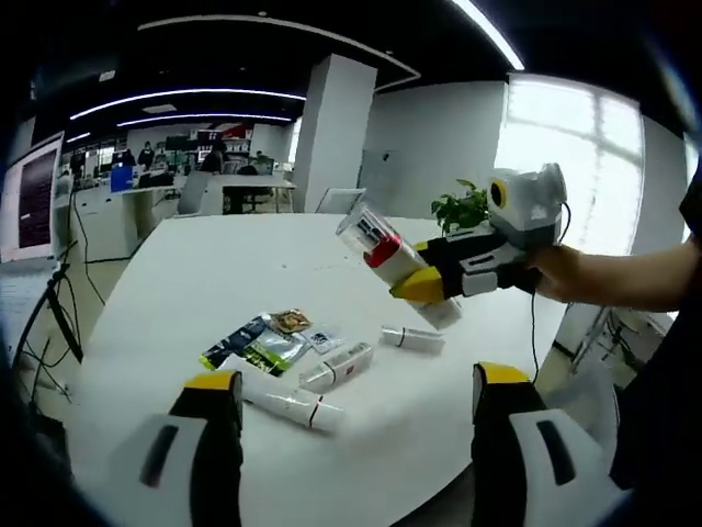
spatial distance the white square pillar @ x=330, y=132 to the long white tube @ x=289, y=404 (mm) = 3027
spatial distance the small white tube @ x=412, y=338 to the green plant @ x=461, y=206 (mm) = 792
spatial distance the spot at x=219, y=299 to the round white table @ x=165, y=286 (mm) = 163
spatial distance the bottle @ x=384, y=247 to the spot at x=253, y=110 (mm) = 6820
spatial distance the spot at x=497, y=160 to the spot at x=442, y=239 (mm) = 2630
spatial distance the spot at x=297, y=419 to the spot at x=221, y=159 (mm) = 3823
